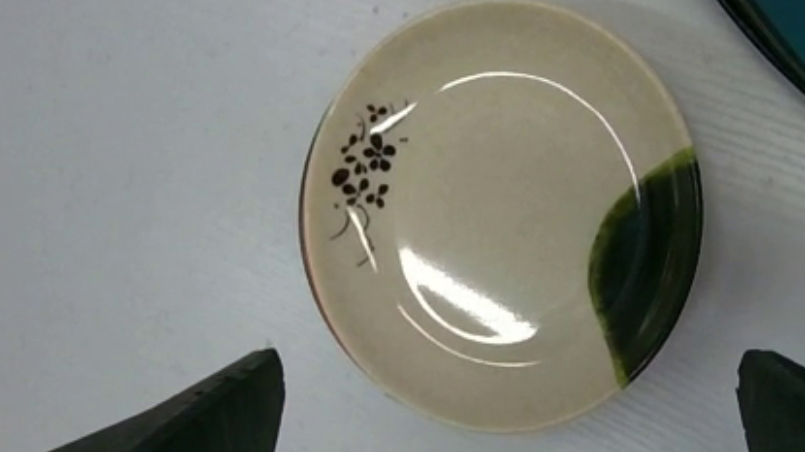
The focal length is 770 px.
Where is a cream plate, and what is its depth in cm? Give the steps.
Location: (499, 196)
Edge pixels: (407, 403), (596, 26)
Size in pixels = sqrt((596 - 407)^2 + (403 - 26)^2) = 422 px
Actual size: about 14.8 cm
Distance from the camera = focal length * actual size / size in pixels = 770 * 14.8 / 422 = 27.0 cm
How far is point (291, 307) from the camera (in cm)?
32.3
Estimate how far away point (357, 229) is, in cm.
29.8
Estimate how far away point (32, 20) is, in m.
0.36
